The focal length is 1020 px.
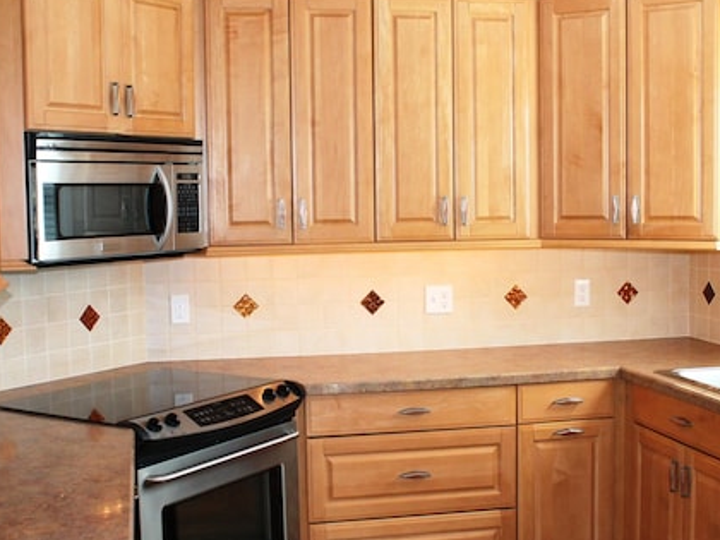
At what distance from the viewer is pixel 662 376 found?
11.1 feet

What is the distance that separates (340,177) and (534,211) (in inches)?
29.1

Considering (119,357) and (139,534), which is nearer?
(139,534)

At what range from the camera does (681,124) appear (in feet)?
11.5

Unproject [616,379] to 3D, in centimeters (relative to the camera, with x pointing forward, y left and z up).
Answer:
(362, -92, -39)

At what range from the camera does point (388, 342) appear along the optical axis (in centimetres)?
405

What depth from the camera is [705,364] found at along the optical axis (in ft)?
11.8

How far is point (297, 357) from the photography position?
396 centimetres

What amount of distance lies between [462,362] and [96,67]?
5.41ft

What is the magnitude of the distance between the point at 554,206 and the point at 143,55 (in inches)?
61.4

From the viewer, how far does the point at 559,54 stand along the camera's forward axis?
371cm

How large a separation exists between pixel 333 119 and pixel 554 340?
1.34m

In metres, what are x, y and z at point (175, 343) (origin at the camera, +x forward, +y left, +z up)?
(3.93, 0.71, -0.29)

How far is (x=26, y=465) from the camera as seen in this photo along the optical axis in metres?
2.46

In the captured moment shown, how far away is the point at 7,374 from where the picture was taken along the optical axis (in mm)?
3470

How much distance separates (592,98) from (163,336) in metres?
1.84

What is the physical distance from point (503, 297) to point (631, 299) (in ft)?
1.82

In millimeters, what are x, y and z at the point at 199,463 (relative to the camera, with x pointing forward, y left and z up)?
(2941, 465, -562)

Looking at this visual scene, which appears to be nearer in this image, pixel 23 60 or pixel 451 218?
pixel 23 60

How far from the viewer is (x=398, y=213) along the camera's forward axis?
3.67 m
